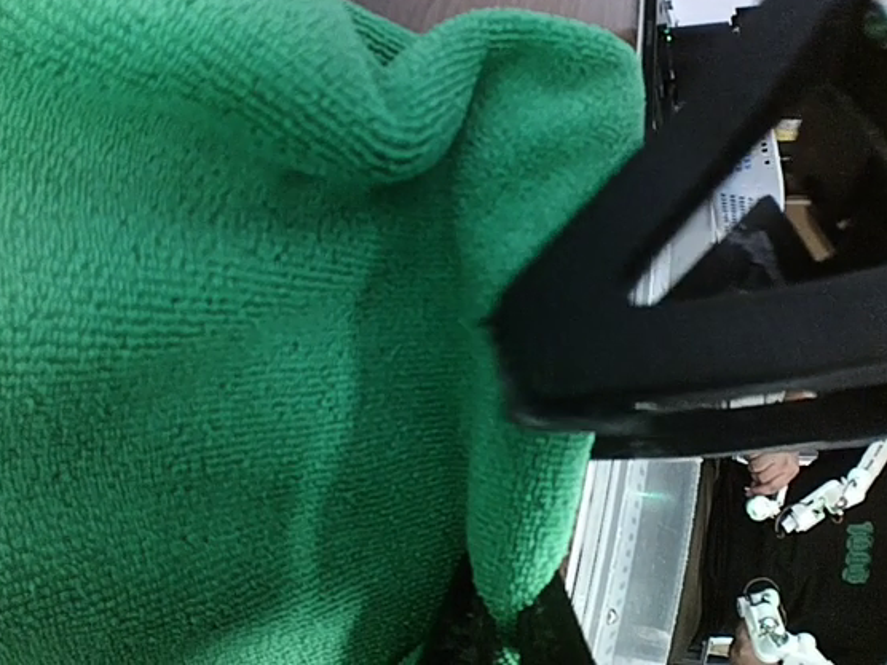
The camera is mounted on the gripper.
| end effector centering move for the green towel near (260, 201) | Left: 3 cm and up: 7 cm. |
